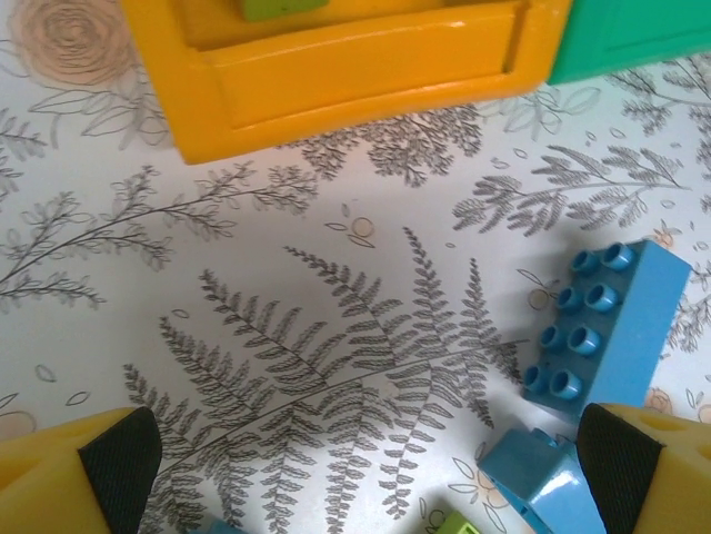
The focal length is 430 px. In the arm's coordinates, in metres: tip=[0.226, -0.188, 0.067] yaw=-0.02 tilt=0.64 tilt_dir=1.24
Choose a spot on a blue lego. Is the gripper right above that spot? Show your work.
Blue lego: at (606, 328)
Going straight down, the gripper lands at: (331, 393)
Gap right in the picture ≈ 0.086 m
Gap up in the picture ≈ 0.020 m
Picture right, in the arm's axes = (cos(yaw), sin(yaw)) = (cos(-0.02), sin(-0.02)) = (1.000, -0.020)
Picture up, in the arm's axes = (-sin(yaw), cos(yaw)) = (0.020, 1.000)
Move = gap right × picture right + gap up × picture up = 0.086 × (1.000, -0.020) + 0.020 × (0.020, 1.000) = (0.086, 0.018) m
New position = tip + move = (0.226, -0.188) + (0.086, 0.018) = (0.312, -0.170) m
Distance to move = √(0.086² + 0.018²) = 0.088 m
Lined up (within 0.02 m)? 0.088 ≥ 0.02, so no
